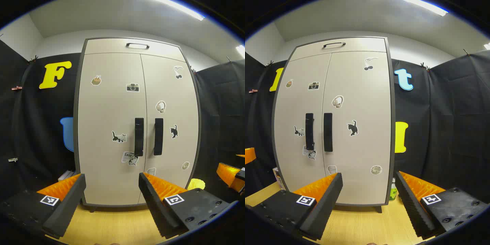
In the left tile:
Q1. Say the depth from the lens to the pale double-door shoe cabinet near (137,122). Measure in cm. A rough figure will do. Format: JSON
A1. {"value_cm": 35}

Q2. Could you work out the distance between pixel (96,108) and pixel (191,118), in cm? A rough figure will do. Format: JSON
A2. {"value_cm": 39}

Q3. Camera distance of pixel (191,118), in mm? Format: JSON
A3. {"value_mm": 400}

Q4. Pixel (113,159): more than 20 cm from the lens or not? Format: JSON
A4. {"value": true}

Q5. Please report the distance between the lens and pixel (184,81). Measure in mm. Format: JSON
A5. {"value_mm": 405}

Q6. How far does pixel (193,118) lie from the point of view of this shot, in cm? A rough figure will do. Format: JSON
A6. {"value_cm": 40}

